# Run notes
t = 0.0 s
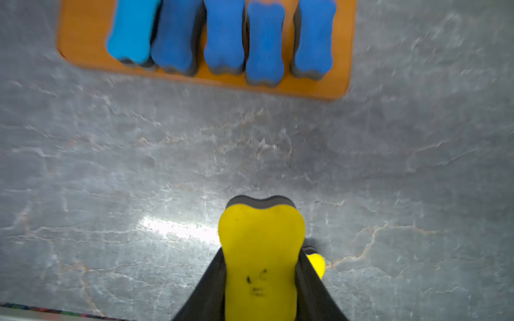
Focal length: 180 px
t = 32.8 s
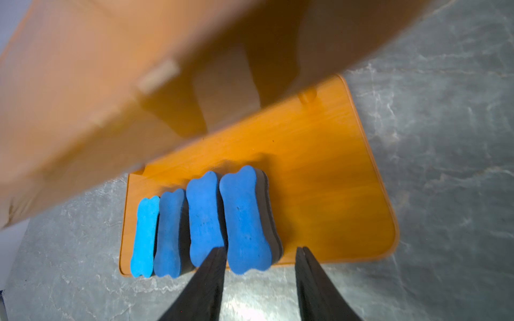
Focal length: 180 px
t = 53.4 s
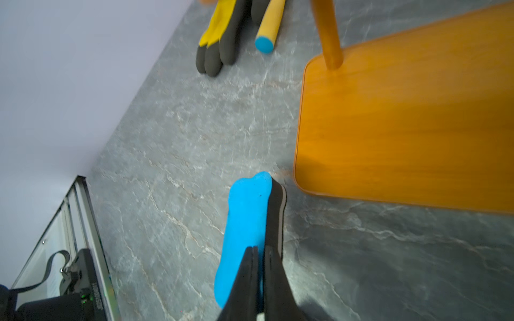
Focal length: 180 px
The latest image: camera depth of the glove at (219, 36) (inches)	10.3
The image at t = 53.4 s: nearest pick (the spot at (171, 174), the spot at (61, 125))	spot at (171, 174)
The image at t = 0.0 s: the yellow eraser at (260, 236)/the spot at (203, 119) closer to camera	yellow eraser at (260, 236)
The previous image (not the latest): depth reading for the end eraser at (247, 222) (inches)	4.8
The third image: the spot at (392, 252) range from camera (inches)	4.6
